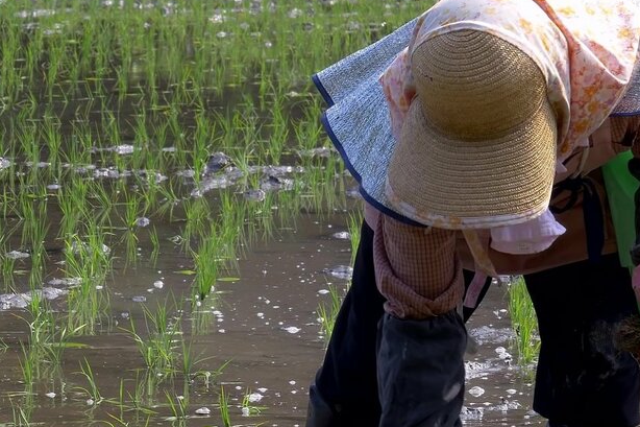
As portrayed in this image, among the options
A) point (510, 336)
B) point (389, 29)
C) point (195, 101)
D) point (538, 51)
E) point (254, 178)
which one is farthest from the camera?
point (389, 29)

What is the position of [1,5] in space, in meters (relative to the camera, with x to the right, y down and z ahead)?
(-1.79, -1.17, 15.55)

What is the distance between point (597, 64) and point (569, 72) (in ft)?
0.15

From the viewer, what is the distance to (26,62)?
12970 millimetres

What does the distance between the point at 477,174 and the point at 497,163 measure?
0.03 m

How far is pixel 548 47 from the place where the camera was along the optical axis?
3.64 m

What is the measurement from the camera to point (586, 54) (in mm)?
3772

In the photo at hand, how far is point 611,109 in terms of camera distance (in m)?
3.85

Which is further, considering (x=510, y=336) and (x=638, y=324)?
(x=510, y=336)

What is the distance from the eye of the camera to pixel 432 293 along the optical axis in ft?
13.5

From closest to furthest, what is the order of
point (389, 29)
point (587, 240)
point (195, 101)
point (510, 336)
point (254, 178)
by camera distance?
1. point (587, 240)
2. point (510, 336)
3. point (254, 178)
4. point (195, 101)
5. point (389, 29)

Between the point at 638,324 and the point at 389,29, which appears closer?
the point at 638,324

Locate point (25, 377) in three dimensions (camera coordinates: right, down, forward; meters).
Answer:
(-0.63, 0.35, 5.94)

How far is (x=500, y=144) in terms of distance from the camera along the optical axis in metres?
3.56

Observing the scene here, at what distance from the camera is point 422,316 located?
4125mm

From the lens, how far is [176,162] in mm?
9641

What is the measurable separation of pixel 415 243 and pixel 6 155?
600 centimetres

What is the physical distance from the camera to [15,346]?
6.48 metres

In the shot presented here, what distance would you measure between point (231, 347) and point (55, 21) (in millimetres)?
8752

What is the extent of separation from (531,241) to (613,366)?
0.84 meters

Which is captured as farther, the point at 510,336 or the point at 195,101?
the point at 195,101

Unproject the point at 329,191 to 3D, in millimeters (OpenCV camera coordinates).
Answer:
(32, -71, 8992)

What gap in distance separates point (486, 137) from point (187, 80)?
8626 millimetres
